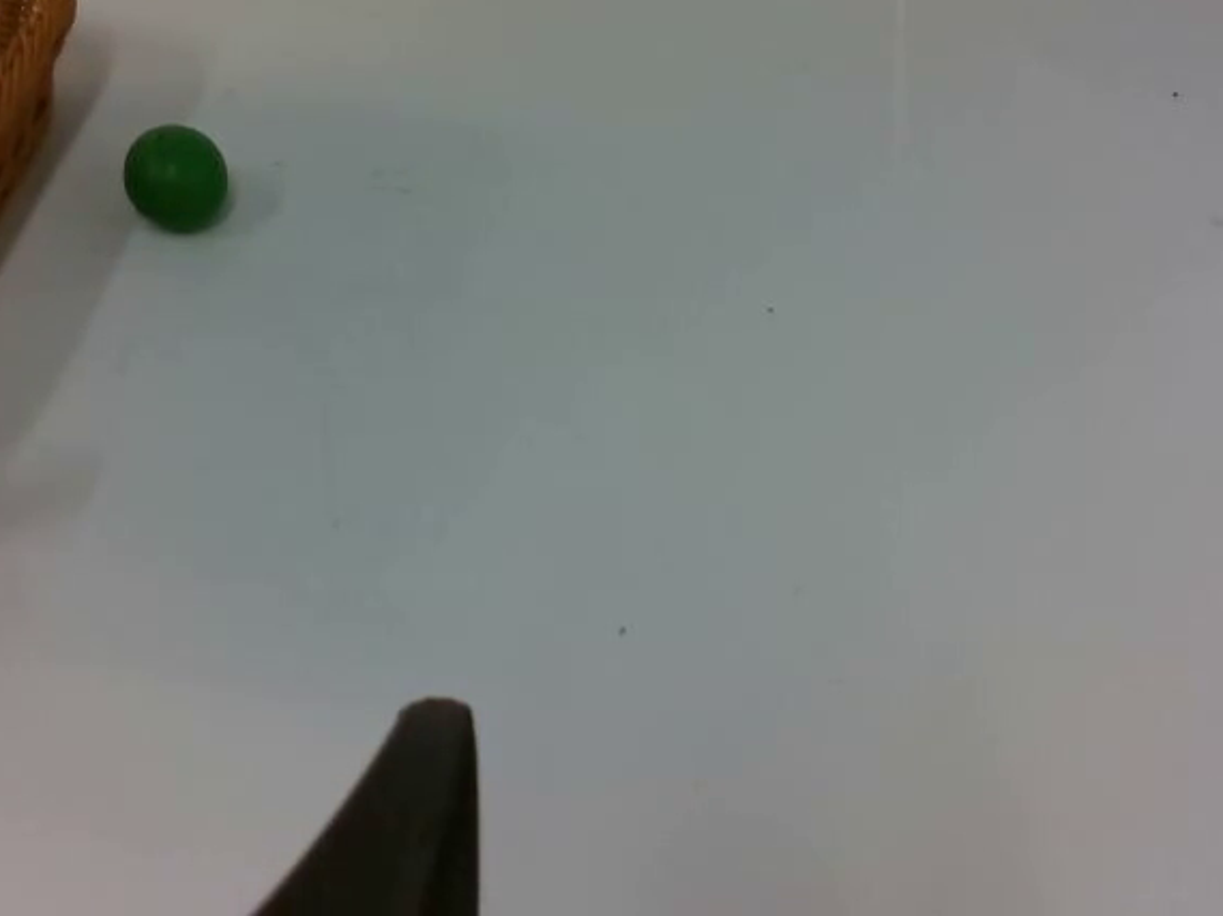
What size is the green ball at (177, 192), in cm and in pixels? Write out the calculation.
Real size: about 4.4 cm
Endpoints: (177, 125), (177, 230)
Size in the image = 230 - 125 = 105 px
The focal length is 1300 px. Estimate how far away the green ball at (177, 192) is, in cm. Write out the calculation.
Distance from the camera = focal length * real size / size in the image = 1300 * 4.4 / 105 = 54.5 cm
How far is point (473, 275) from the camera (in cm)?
56.2
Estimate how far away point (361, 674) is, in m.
0.438
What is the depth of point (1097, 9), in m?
0.689
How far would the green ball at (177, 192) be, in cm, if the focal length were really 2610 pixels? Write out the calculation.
Distance from the camera = focal length * real size / size in the image = 2610 * 4.4 / 105 = 109.4 cm
